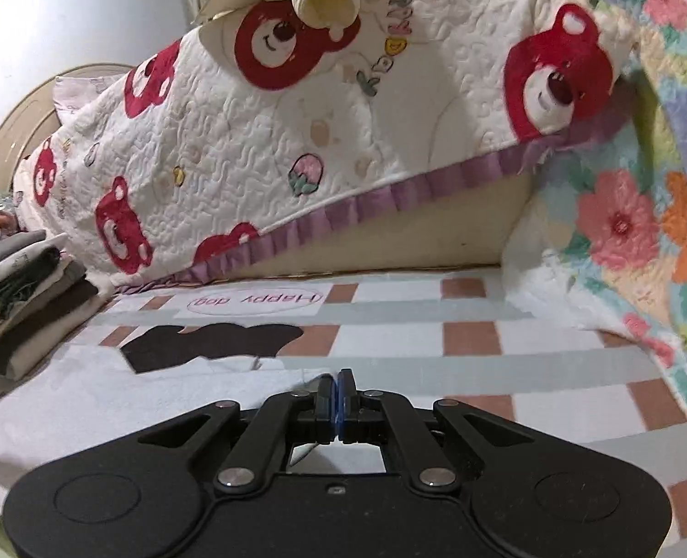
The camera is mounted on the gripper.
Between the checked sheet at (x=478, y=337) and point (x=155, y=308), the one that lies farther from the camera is point (x=155, y=308).
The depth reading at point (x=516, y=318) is 40 cm.
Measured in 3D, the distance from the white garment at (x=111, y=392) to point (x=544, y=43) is 79 cm.
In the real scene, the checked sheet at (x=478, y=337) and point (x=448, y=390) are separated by 10 cm, point to point.
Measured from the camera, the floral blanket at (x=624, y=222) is 39 cm away.
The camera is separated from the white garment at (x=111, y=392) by 38 cm.
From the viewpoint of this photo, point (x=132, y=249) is 73 cm away.
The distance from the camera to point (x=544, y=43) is 35 cm.
